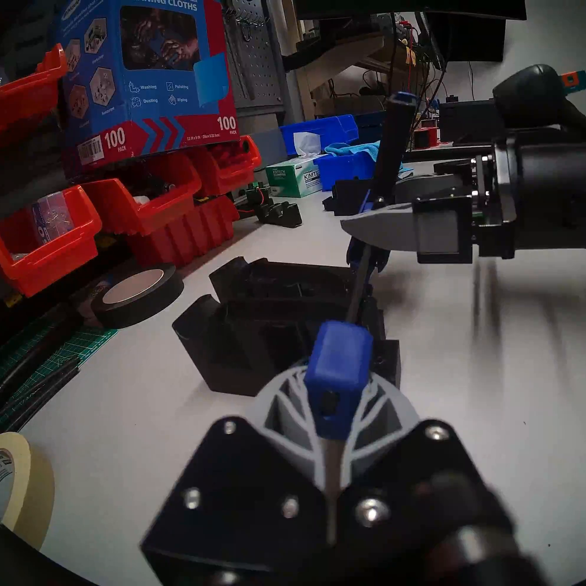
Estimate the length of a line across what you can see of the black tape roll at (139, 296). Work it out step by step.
Actual span ~ 10.3 cm
Opposite edges: (99, 320), (178, 273)
Span in the image = sqrt((178 - 99)**2 + (320 - 273)**2) = 92 px
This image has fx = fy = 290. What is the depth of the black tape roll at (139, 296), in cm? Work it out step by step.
Distance = focal length * actual span / span in the image = 290 * 10.3 / 92 = 32.5 cm
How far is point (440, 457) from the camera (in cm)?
6.5
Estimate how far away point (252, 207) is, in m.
0.580
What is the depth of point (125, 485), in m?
0.139
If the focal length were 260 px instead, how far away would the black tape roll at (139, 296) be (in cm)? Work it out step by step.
Distance = focal length * actual span / span in the image = 260 * 10.3 / 92 = 29.1 cm
